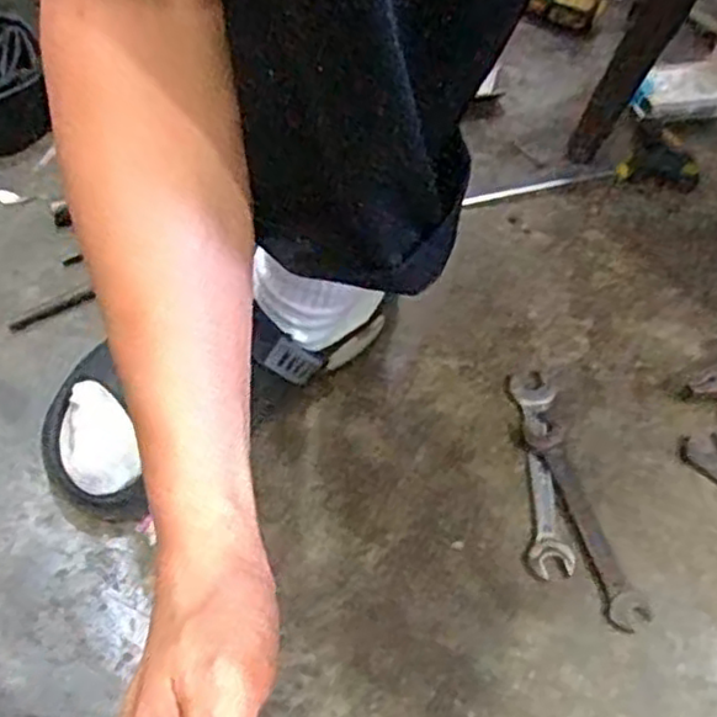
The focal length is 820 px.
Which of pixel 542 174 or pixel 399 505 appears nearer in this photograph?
pixel 399 505

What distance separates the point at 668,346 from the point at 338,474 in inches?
10.30

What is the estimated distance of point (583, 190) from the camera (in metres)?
0.72

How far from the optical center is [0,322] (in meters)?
0.58

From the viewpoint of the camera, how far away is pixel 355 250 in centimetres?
38.1

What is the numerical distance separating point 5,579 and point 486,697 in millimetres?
293

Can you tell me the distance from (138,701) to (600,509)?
13.82 inches

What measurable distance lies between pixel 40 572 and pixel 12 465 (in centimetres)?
7.9

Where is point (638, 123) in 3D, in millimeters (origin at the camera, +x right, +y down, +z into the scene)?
(232, -196, 752)

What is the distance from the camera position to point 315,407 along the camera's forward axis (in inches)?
22.49

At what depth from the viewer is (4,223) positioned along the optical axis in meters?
0.63

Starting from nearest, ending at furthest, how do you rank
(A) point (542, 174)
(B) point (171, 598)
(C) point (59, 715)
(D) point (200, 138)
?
(B) point (171, 598)
(D) point (200, 138)
(C) point (59, 715)
(A) point (542, 174)

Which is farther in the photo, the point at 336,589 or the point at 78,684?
the point at 336,589

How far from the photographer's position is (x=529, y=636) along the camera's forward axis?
49.6 centimetres

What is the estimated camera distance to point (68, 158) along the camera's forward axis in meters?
0.33

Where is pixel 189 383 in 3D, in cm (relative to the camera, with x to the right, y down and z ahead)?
(-6.9, 1.0, 33.1)

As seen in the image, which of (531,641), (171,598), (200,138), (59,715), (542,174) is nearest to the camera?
(171,598)

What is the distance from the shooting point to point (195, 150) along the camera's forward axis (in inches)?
13.36

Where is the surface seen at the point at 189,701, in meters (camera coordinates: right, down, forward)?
(-0.059, 0.120, 0.276)

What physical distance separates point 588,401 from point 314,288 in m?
0.23

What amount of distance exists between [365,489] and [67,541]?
194 mm

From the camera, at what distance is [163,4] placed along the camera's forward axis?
328 millimetres
